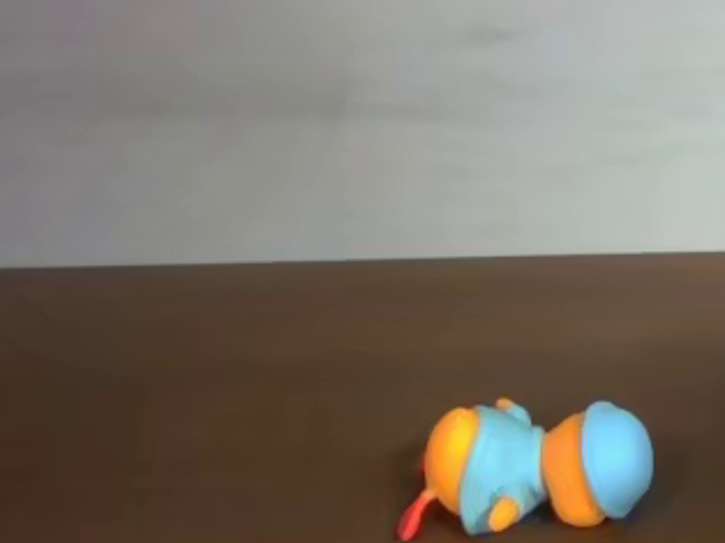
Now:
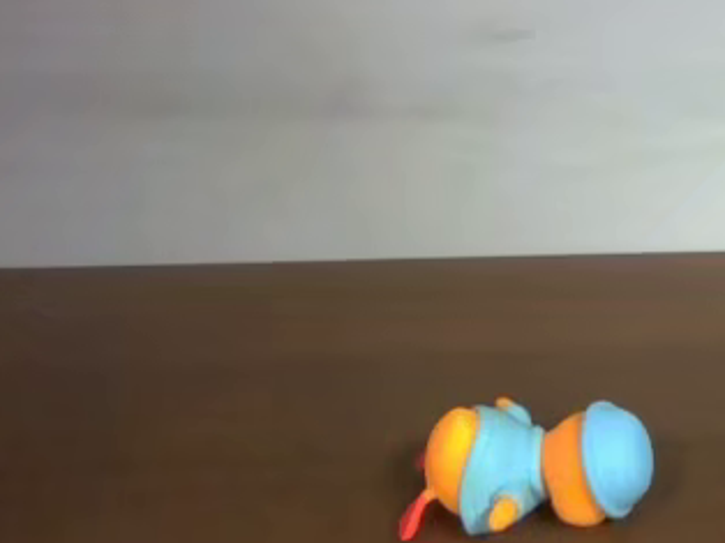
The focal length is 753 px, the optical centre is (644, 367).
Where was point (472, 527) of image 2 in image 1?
[472, 528]
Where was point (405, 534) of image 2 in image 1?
[404, 535]
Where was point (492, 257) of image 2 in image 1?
[490, 257]
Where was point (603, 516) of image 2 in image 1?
[603, 516]
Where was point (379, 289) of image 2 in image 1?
[376, 289]
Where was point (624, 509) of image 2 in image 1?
[624, 509]
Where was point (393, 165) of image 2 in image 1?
[390, 164]
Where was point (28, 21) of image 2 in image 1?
[23, 20]
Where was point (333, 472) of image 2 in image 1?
[331, 472]
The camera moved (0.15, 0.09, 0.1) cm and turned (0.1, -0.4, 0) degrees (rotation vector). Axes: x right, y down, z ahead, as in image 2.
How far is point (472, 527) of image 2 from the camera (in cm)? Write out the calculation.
In image 1: (472, 528)
Lens distortion: small
Corrected for the turn = (472, 528) rotated by (-0.1, 0.4, 0) degrees = (477, 529)
Parallax in x = 477 − 472 = 5 px, too small to triangulate
Estimated depth ≈ 33.6 cm
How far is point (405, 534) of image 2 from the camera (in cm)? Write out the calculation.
In image 1: (404, 535)
Lens distortion: small
Corrected for the turn = (404, 535) rotated by (-0.1, 0.4, 0) degrees = (410, 536)
Parallax in x = 410 − 405 = 5 px, too small to triangulate
Estimated depth ≈ 34.1 cm
